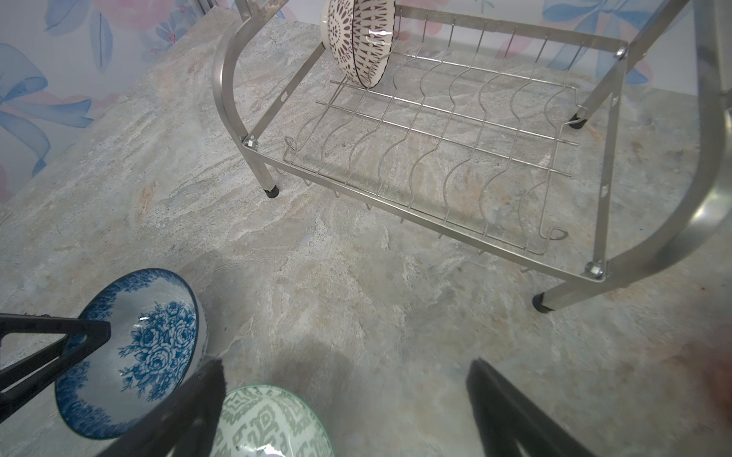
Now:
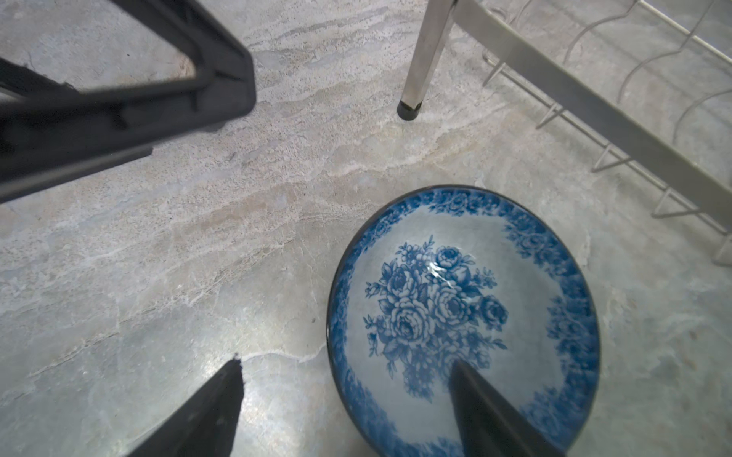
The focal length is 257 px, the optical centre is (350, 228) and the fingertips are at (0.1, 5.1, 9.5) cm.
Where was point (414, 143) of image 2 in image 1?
[278, 208]
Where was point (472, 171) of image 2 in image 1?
[313, 214]
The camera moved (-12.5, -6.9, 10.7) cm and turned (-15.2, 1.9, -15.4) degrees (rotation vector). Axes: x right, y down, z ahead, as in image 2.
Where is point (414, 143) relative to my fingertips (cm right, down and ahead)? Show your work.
Same point in image 1: (278, 208)
Lens distortion: small
Corrected for the turn = (278, 208) rotated by (15.2, -1.9, 15.4) degrees = (282, 115)
Disparity in x = 282 - 414 = -132 px
Pixels from centre = 282 - 350 = -68 px
Depth = (focal length · move right - pixels from centre · move ahead) / disparity = (257 · (-12.5) - (-68) · 10.7) / (-132) = (-3212.5 - (-727.6)) / (-132) = -2484.9 / (-132) = 18.8 cm
Right of the camera ≈ 4.8 cm
Down from the camera ≈ -5.9 cm
Offset = (right, down, depth) - fingertips = (4.8, -5.9, 18.8) - (0.1, 5.1, 9.5) = (4.7, -11.0, 9.3) cm
Between the fingers? no
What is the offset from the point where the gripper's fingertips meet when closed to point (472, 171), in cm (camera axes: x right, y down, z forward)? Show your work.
Same point in image 1: (313, 214)
Lens distortion: small
Corrected for the turn = (313, 214) rotated by (15.2, -1.9, 15.4) degrees = (317, 132)
Disparity in x = 317 - 472 = -155 px
Pixels from centre = 317 - 350 = -33 px
Depth = (focal length · move right - pixels from centre · move ahead) / disparity = (257 · (-12.5) - (-33) · 10.7) / (-155) = (-3212.5 - (-353.1)) / (-155) = -2859.4 / (-155) = 18.4 cm
Right of the camera ≈ 8.8 cm
Down from the camera ≈ -3.9 cm
Offset = (right, down, depth) - fingertips = (8.8, -3.9, 18.4) - (0.1, 5.1, 9.5) = (8.7, -9.0, 8.9) cm
Between the fingers? no
